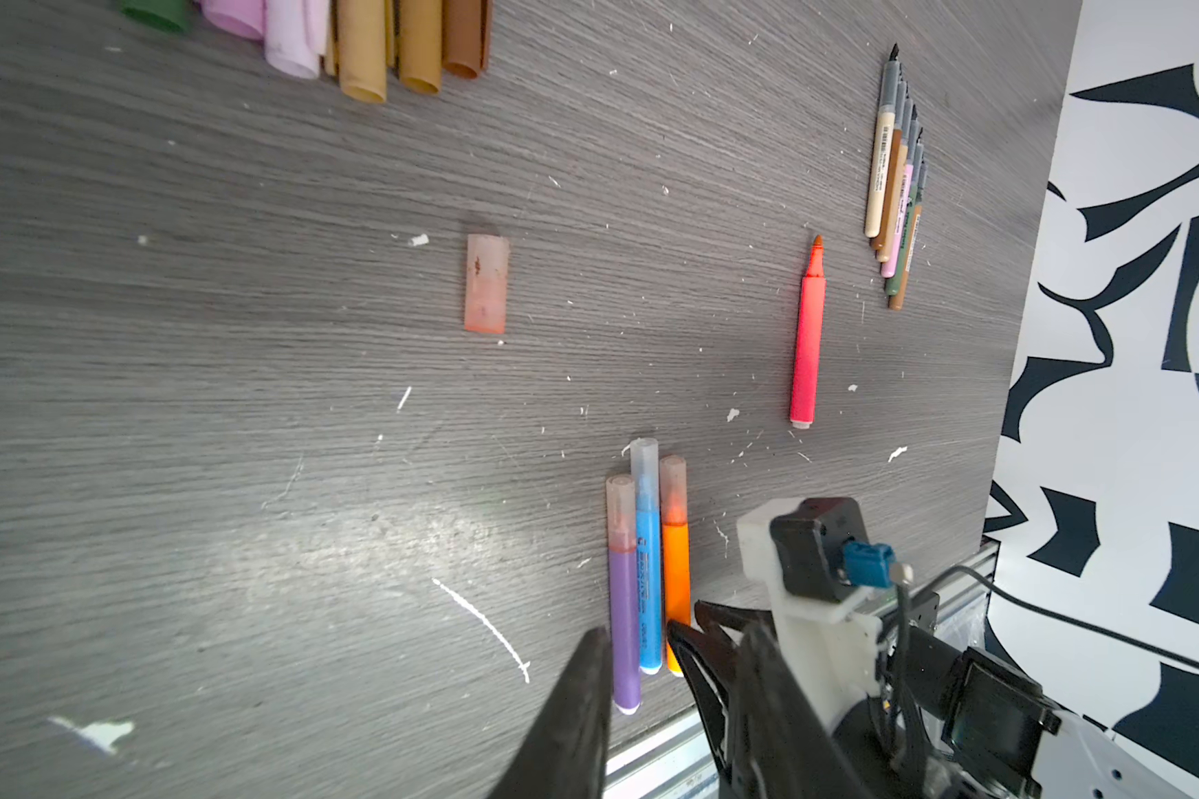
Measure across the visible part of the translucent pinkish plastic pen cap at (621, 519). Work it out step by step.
True size ≈ 3.9 cm
Edge pixels: (620, 475), (623, 553)
Apparent size = √((623 - 620)² + (553 - 475)²) = 78 px
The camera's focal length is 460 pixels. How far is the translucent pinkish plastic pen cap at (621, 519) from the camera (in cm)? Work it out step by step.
Depth = focal length · true size / apparent size = 460 · 3.9 / 78 = 23.0 cm
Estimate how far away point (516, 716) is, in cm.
23.2
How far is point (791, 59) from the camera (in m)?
0.278
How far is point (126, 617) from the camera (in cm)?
14.3
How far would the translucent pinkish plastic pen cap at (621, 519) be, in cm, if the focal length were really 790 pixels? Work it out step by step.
Depth = focal length · true size / apparent size = 790 · 3.9 / 78 = 39.5 cm
